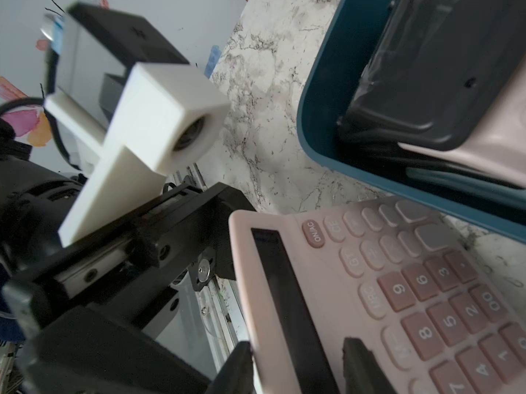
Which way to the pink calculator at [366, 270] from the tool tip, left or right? right
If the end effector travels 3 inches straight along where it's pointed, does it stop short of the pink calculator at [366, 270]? no
